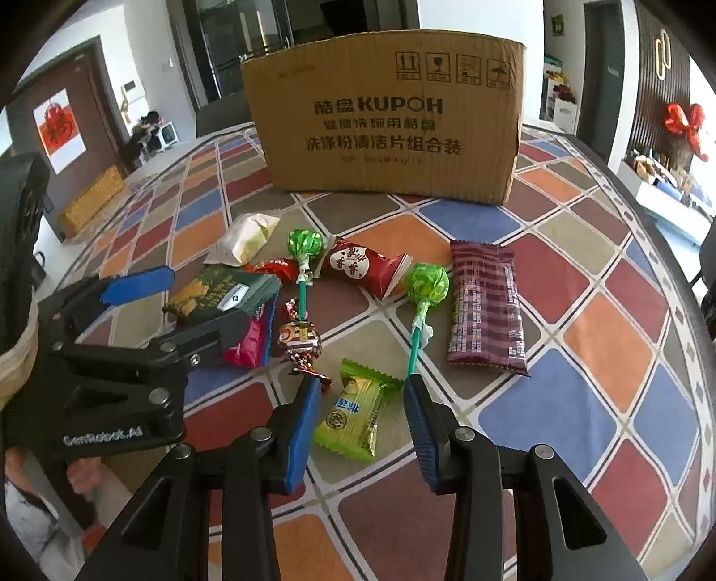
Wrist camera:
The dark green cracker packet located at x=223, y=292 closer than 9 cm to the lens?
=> No.
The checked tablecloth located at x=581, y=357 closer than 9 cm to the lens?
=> No.
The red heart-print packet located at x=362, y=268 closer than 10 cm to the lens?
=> No.
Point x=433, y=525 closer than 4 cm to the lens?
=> No.
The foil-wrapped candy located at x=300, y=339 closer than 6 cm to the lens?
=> No.
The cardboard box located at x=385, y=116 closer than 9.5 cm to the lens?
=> No.
